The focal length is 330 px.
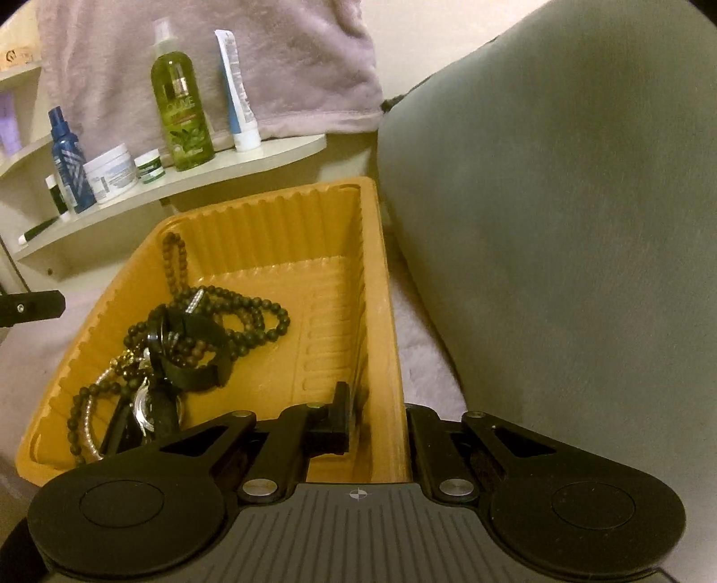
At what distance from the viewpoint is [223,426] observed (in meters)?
0.08

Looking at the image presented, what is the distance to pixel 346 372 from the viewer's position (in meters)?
0.19

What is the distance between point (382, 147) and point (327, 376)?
209mm

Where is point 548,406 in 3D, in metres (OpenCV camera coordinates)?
(0.077, 0.040, 0.116)

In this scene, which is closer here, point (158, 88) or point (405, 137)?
point (405, 137)

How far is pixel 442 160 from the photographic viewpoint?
0.550 feet

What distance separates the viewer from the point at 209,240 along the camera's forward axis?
0.938 feet

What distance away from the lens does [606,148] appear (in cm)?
8.3

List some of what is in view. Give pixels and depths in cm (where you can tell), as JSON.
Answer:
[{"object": "silver chain bracelet", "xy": [87, 430]}, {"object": "orange ribbed plastic tray", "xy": [278, 215], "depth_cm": 27.4}, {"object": "watch", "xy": [148, 404], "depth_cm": 16.8}, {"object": "black strap", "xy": [197, 354]}, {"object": "grey cushion", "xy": [560, 224], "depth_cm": 10.5}]

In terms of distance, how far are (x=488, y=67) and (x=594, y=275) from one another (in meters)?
0.12

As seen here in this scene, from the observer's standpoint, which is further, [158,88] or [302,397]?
[158,88]

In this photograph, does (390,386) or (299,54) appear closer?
(390,386)

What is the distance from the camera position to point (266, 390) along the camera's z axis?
0.638 ft

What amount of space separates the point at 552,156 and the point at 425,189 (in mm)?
92

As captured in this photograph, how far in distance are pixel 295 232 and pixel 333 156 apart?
5.31 inches

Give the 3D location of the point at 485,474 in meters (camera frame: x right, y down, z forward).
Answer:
(0.028, 0.037, 0.064)

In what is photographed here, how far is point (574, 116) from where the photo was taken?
0.299 ft

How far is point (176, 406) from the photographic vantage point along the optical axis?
0.580ft
